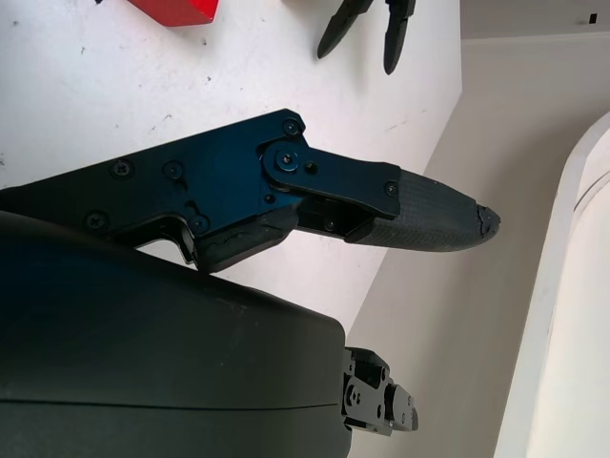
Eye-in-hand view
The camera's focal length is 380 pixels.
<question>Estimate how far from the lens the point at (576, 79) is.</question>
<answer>129.9 centimeters</answer>
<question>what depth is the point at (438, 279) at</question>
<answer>99.3 centimeters</answer>
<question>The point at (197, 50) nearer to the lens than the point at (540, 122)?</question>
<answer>yes</answer>
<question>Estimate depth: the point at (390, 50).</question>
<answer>42.4 centimeters</answer>
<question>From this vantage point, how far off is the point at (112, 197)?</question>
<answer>7.5 centimeters</answer>
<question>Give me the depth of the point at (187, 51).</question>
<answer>27.6 centimeters</answer>
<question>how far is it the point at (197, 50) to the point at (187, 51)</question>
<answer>1.1 centimeters</answer>
